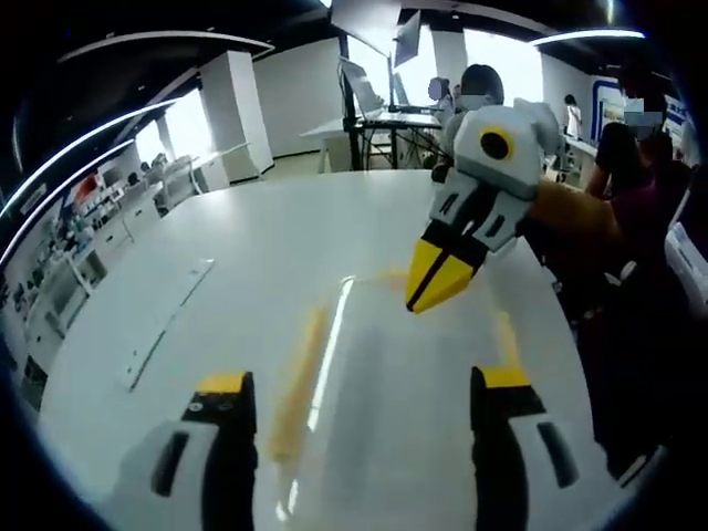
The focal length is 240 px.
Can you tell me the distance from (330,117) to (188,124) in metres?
3.092

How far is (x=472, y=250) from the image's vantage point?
0.486ft

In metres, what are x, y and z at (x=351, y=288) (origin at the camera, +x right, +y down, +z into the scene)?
(-0.009, 0.030, 0.298)

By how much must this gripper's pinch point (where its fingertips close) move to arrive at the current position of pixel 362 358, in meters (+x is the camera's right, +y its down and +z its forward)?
(0.006, 0.043, 0.095)

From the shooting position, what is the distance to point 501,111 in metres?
0.120

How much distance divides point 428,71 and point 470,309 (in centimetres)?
468.1

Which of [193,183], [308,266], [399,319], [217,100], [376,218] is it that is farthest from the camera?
[217,100]

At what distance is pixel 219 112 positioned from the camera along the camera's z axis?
296.1 cm

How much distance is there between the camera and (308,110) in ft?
12.394

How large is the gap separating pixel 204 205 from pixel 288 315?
696 mm

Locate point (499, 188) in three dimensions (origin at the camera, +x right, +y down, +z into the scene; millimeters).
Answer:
(117, -63, 161)

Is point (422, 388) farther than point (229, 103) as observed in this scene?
No

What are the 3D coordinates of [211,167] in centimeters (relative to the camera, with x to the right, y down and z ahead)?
(-186.9, -123.8, 236.2)

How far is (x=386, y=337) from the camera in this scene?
0.235m

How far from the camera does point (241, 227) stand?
48.5cm

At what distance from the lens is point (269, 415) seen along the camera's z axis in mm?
176

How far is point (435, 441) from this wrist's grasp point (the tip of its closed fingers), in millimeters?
118

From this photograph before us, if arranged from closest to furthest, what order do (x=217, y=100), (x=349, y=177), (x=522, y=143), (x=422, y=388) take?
(x=522, y=143) → (x=422, y=388) → (x=349, y=177) → (x=217, y=100)

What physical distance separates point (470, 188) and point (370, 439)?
226 mm

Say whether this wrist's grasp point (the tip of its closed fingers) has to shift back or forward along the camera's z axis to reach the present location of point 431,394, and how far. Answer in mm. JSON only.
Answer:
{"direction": "forward", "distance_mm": 55}

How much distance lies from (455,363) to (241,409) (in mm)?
196

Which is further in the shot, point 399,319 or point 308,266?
point 308,266

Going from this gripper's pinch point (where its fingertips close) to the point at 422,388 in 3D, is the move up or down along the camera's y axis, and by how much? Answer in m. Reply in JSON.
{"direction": "down", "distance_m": 0.062}

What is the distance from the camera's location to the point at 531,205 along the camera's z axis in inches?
5.86

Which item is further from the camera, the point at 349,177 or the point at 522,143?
the point at 349,177

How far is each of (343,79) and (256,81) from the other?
4648 millimetres

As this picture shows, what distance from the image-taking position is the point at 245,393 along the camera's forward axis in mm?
80
